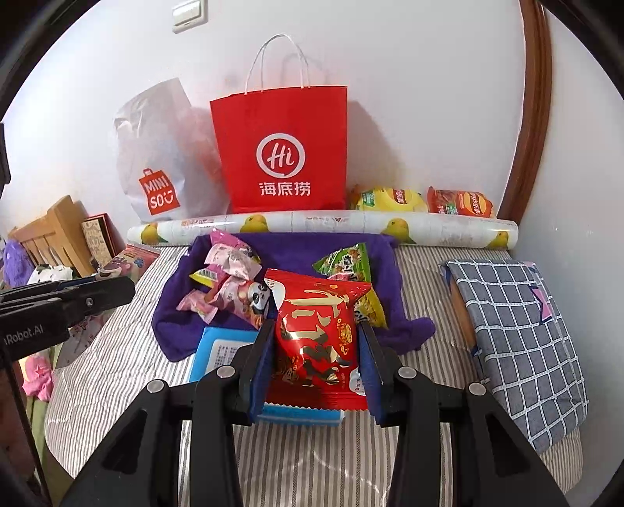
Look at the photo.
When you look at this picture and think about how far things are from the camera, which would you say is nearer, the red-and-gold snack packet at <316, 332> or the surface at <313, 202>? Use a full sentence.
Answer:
Comparing the red-and-gold snack packet at <316, 332> with the surface at <313, 202>, the nearer to the camera is the red-and-gold snack packet at <316, 332>.
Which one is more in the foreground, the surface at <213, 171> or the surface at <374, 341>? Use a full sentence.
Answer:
Depth-wise, of the surface at <213, 171> and the surface at <374, 341>, the nearer is the surface at <374, 341>.
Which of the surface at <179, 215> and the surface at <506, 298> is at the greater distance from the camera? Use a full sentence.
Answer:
Comparing how far the surface at <179, 215> and the surface at <506, 298> are from the camera, the farther is the surface at <179, 215>.
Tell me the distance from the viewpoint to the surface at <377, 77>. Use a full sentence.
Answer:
Relative to the camera, the surface at <377, 77> sits at a depth of 14.1 in.
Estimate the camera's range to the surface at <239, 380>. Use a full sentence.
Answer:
From where the picture was taken, the surface at <239, 380> is about 2.9 in away.
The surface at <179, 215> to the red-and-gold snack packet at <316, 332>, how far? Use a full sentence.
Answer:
A string stretched from the surface at <179, 215> to the red-and-gold snack packet at <316, 332> would measure 17.5 in.
